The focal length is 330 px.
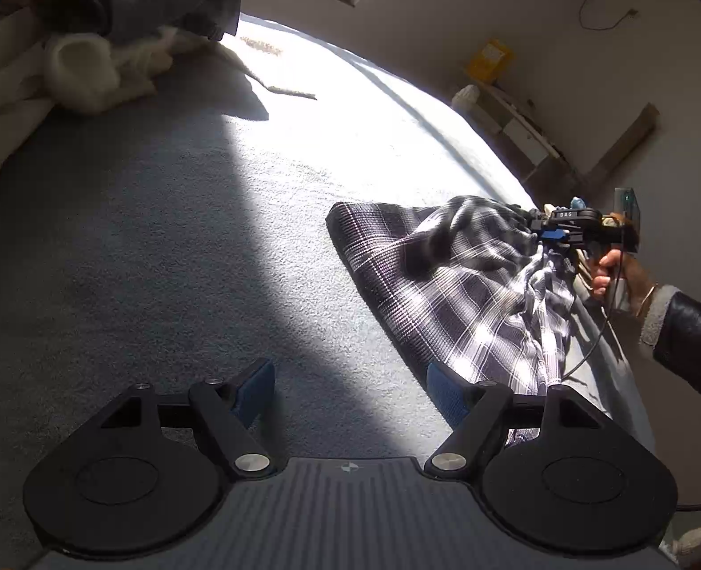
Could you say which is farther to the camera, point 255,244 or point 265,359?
point 255,244

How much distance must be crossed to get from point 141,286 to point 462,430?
14.7cm

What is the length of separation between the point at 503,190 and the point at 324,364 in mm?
685

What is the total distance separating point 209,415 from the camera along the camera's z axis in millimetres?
78

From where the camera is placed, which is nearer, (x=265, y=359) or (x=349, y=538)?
(x=349, y=538)

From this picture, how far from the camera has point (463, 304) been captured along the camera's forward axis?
0.877ft

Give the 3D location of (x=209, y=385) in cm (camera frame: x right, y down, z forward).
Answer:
(-4.5, 3.2, 9.5)

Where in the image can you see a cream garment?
(87, 80)

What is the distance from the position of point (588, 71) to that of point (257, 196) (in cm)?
218.8

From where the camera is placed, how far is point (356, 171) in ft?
1.087

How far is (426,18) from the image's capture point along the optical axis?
1251 mm

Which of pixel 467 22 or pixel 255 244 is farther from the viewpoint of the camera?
pixel 467 22

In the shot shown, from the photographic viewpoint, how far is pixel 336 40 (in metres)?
1.283

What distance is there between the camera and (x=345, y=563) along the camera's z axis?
1.47 inches

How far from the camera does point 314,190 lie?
0.270m

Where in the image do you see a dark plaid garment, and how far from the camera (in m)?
[460,298], 0.270 m

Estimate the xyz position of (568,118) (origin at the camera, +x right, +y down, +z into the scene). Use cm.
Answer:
(126.9, -97.6, 145.8)

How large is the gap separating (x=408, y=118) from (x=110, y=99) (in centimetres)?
53.5

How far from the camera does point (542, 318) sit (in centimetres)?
32.1
